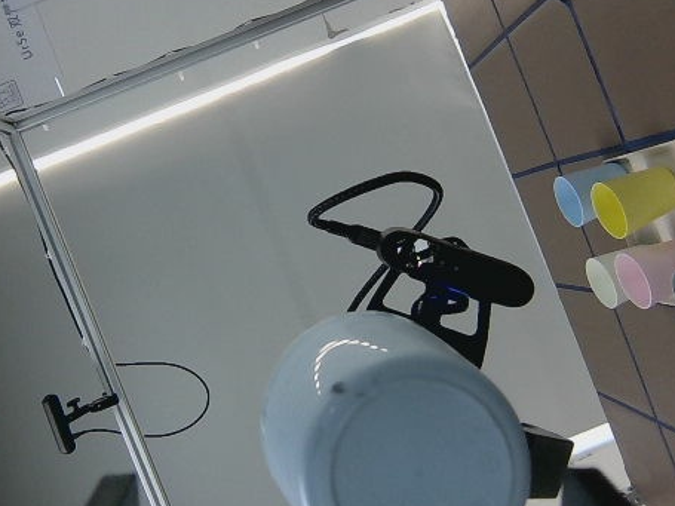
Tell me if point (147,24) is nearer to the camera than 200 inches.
yes
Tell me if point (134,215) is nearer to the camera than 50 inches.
no
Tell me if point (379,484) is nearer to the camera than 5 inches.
no
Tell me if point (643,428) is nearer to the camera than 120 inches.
yes
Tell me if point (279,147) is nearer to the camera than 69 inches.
no
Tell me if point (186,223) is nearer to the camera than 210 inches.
yes
